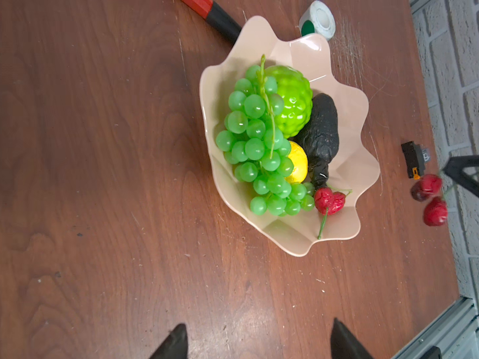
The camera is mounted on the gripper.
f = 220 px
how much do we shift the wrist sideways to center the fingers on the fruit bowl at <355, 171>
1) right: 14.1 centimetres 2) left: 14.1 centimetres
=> 1)
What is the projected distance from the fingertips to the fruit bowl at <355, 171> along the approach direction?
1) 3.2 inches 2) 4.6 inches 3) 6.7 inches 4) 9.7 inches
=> 4)
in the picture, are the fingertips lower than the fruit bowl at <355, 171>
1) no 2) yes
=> 2)
